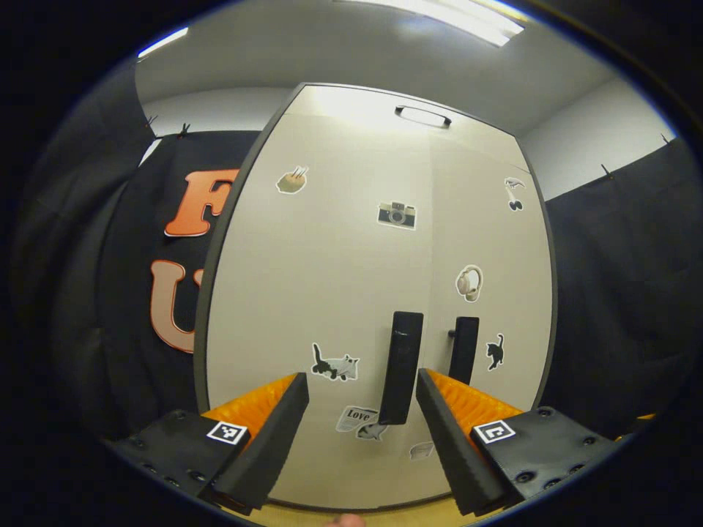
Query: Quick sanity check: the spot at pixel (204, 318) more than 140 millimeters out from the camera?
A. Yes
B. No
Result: A
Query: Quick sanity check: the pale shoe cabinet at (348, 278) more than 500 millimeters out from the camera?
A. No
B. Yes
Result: A
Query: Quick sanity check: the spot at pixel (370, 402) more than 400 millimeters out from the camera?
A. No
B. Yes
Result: A
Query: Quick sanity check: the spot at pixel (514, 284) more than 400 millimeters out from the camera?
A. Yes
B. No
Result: B
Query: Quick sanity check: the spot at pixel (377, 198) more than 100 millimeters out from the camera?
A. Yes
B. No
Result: A
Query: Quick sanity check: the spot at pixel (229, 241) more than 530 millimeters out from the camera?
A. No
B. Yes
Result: A
